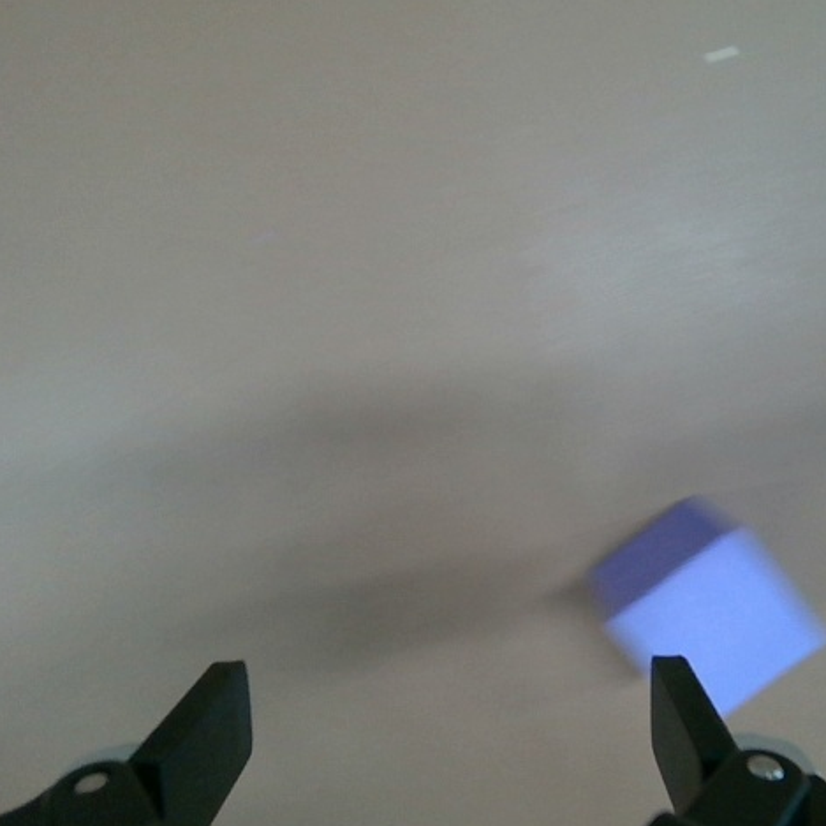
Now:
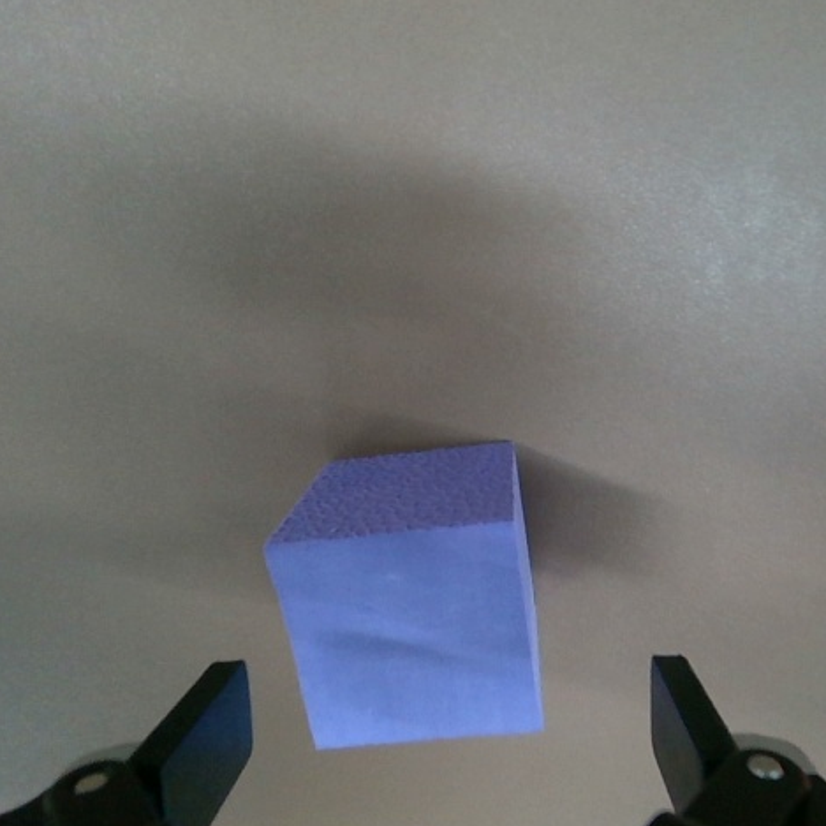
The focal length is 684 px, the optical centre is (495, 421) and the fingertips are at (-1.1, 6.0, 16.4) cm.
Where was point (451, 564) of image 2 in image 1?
[713, 576]
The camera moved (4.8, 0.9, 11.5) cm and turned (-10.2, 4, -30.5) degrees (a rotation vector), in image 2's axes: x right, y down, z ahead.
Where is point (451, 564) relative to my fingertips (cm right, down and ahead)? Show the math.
In image 1: (713, 576)
Lens distortion: small
With the camera's turn undone = (713, 576) rotated by (10.2, -4, 30.5) degrees = (585, 528)
Shift in x = 585 - 451 = 134 px
Pixels from centre = 585 - 495 = 90 px
Depth = (focal length · move right - pixels from centre · move ahead) / shift = (684 · 4.8 - 90 · 11.5) / 134 = (3283.2 - 1035) / 134 = 2248.2 / 134 = 16.8 cm
Right of the camera = (x - centre x) · depth / focal length = (451 - 495) · 16.8 / 684 = -1.1 cm
Down from the camera = (y - centre y) · depth / focal length = (564 - 421) · 16.8 / 684 = 3.5 cm
From the fingertips = (right, down, depth) - fingertips = (-1.1, 3.5, 16.8) - (-1.1, 6.0, 16.4) = (0.0, -2.5, 0.4) cm
Between the fingers? no
